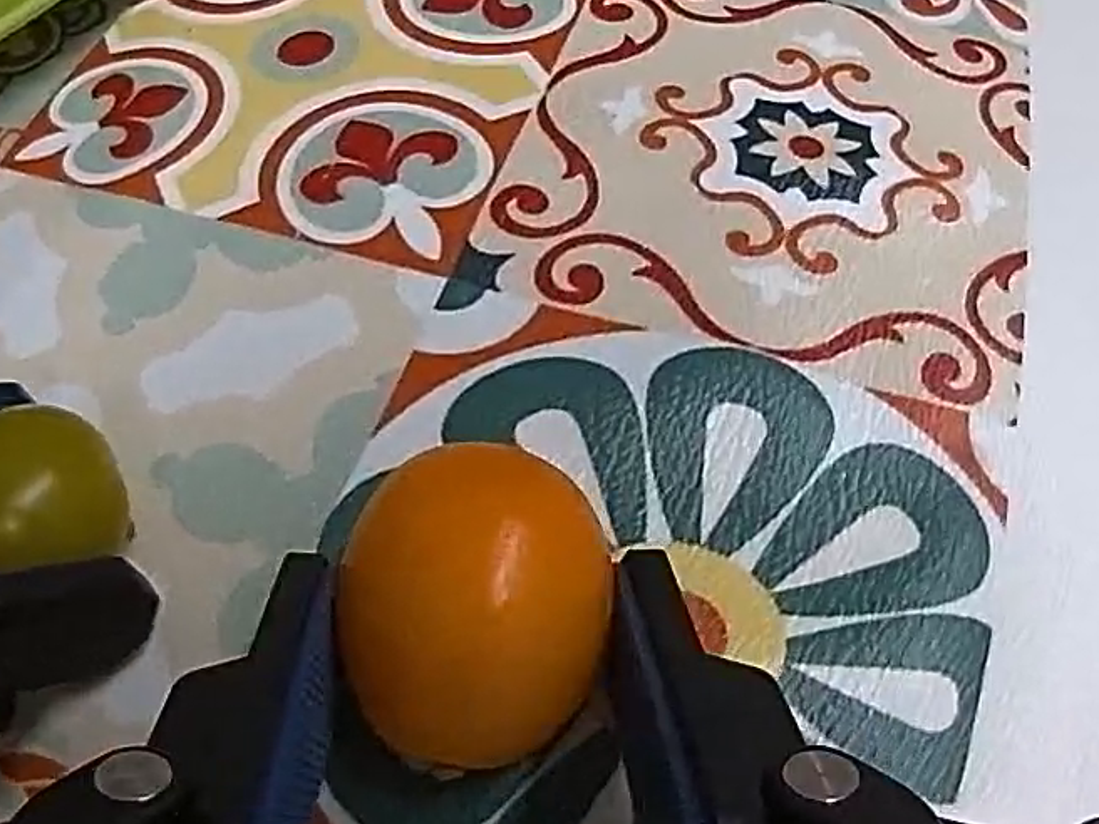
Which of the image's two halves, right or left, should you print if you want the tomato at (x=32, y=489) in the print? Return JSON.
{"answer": "left"}
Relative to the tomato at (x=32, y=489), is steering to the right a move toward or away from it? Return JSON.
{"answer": "away from"}
